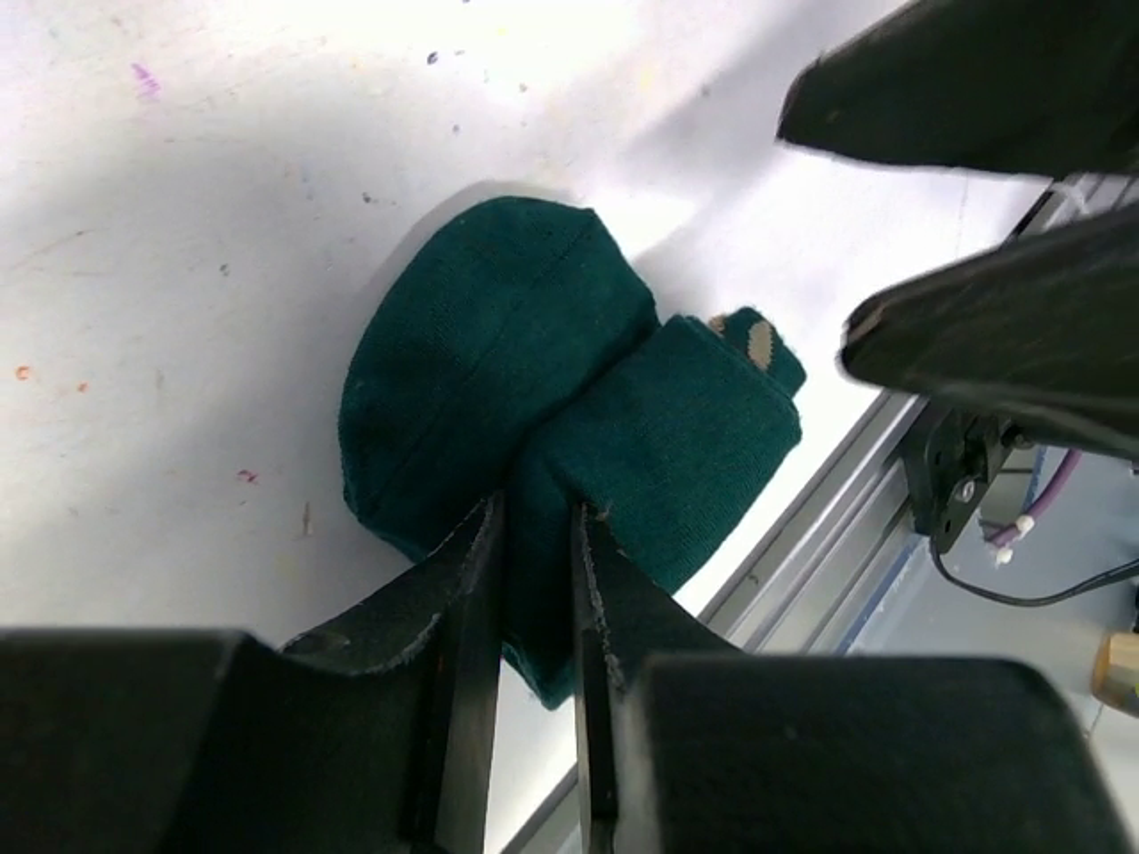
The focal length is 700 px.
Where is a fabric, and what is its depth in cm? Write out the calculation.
Position in the image: (682, 435)
Opposite edges: (559, 413), (704, 562)
Span in the image = √((704 − 559)² + (562 − 413)²) = 208 px
True span ≈ 4.5 cm
Depth = focal length × true span / span in the image = 700 × 4.5 / 208 = 15.1 cm
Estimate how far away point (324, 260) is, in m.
0.13
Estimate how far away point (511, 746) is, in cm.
17.9
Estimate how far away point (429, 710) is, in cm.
6.5
